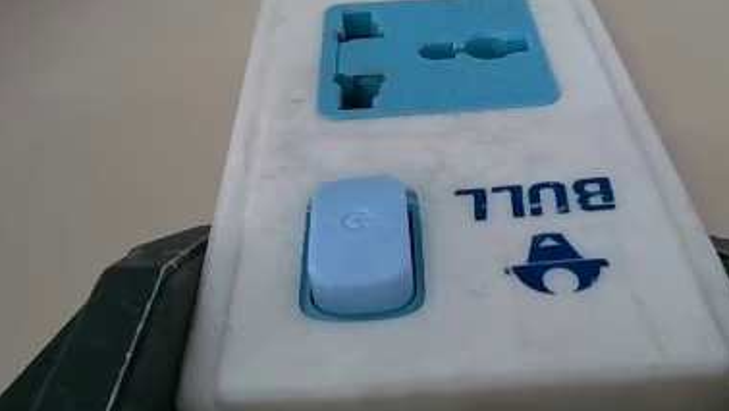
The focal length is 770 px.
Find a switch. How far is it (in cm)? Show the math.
Pixel: (357, 257)
Opposite edges: (307, 250), (411, 243)
Span in pixels = sqrt((411 - 307)^2 + (250 - 243)^2) = 104 px
Real span ≈ 1.1 cm
Depth = focal length * real span / span in pixels = 770 * 1.1 / 104 = 8.1 cm
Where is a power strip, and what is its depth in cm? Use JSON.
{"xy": [469, 311], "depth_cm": 7.4}
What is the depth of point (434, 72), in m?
0.11
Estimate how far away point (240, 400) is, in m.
0.07
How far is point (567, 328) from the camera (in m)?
0.07
